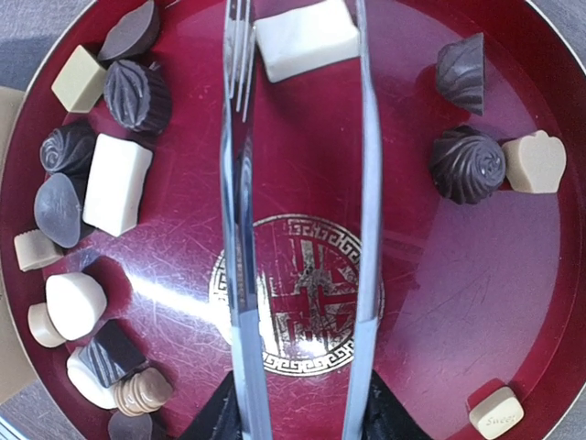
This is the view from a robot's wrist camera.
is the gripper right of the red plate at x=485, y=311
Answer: no
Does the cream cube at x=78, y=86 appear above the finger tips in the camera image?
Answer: yes
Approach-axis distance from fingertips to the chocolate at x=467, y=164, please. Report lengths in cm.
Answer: 2.9 cm
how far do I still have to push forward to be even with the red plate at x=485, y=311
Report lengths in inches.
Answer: 1.0 in
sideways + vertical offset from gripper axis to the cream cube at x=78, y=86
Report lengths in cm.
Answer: left by 9.2 cm, then up by 9.7 cm
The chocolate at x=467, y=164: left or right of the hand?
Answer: right
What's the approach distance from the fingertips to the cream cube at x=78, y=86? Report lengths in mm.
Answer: 48 mm
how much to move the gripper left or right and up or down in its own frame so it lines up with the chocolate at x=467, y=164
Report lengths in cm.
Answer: right by 5.5 cm, then up by 6.6 cm
